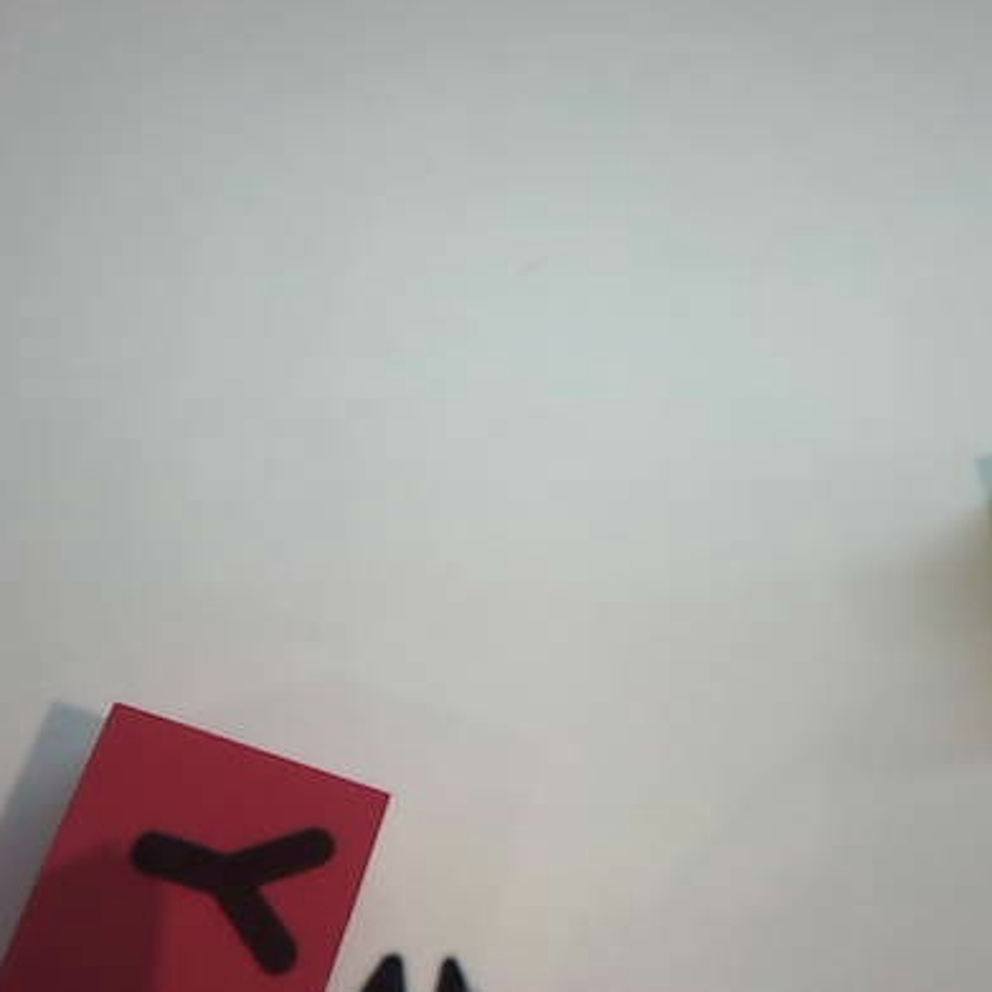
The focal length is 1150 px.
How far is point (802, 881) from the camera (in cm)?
27.5
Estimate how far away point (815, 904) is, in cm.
27.4
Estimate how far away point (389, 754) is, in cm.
25.7
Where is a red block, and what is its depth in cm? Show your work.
Pixel: (183, 922)
Edges: (51, 853), (337, 950)
Size in pixels = sqrt((337 - 51)**2 + (950 - 853)**2) = 302 px
Real size ~ 4.9 cm
Distance = focal length * real size / size in pixels = 1150 * 4.9 / 302 = 18.7 cm
